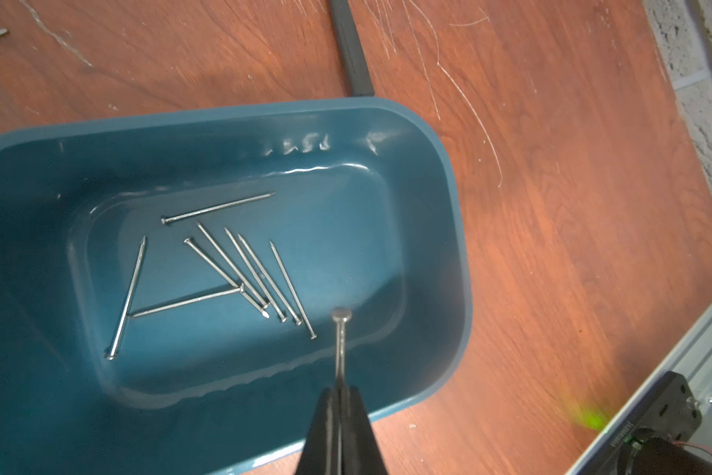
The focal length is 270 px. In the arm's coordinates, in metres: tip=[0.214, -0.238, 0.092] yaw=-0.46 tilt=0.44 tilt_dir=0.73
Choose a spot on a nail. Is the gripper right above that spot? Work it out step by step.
Nail: pixel (166, 220)
Spot straight below the gripper: (320, 308)
Error right in the picture: about -0.092 m
Error up in the picture: about 0.057 m
Picture right, in the arm's axes = (cos(yaw), sin(yaw)) = (cos(-0.46), sin(-0.46)) = (0.896, -0.444)
Picture up, in the arm's axes = (-sin(yaw), cos(yaw)) = (0.444, 0.896)
Move = error right * picture right + error up * picture up = -0.092 * (0.896, -0.444) + 0.057 * (0.444, 0.896) = (-0.057, 0.092) m
New position = tip + move = (0.214, -0.238) + (-0.057, 0.092) = (0.157, -0.146) m
Distance to move = sqrt((-0.057)^2 + 0.092^2) = 0.108 m
Lined up (within 0.02 m)? 0.108 >= 0.02, so no
